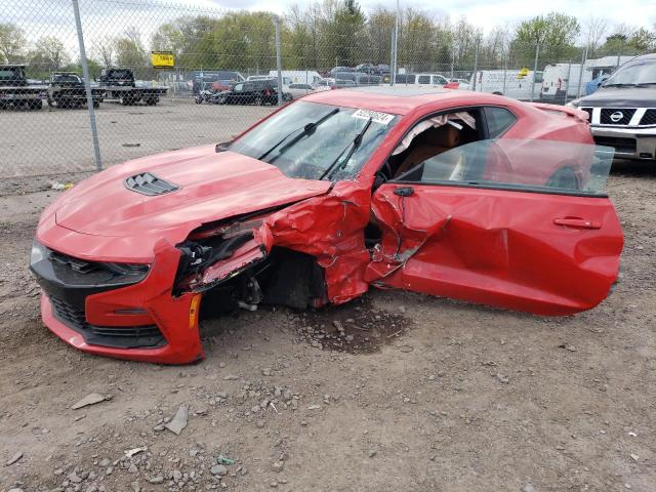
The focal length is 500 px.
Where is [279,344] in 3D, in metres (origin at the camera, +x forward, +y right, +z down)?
(3.09, -0.30, 0.61)

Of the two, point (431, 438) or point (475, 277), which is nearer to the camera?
point (431, 438)

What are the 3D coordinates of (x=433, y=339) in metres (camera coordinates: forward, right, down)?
(3.22, 0.68, 0.60)

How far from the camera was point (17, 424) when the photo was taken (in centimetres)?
238

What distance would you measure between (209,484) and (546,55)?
57.5ft

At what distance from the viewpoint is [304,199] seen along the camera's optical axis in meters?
2.98

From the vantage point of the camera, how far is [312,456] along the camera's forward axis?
88.8 inches

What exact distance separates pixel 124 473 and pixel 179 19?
286 inches

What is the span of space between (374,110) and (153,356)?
7.34 ft

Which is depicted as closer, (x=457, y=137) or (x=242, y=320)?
(x=242, y=320)

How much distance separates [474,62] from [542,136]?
38.1 ft

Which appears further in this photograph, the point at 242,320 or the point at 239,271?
the point at 242,320

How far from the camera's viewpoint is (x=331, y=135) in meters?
3.60

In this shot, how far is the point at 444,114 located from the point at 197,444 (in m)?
2.77

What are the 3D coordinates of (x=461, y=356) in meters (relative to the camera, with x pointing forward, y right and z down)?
(3.04, 0.81, 0.67)

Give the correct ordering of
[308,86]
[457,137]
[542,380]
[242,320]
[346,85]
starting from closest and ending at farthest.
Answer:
1. [542,380]
2. [242,320]
3. [457,137]
4. [346,85]
5. [308,86]

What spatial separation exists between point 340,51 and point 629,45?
134 feet

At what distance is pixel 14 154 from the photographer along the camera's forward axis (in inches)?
390

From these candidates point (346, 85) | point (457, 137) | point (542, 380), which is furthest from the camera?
point (346, 85)

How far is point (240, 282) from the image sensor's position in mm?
3041

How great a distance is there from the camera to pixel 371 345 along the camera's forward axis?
3.16 m

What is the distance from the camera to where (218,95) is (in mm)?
14859

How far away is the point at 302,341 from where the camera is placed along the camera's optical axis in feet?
10.3
